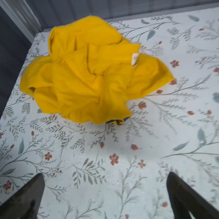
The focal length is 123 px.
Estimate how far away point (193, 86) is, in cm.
22.6
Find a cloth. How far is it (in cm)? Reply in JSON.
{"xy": [90, 75], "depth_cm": 22.4}
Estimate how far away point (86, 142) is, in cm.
23.2
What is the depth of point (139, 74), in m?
0.252
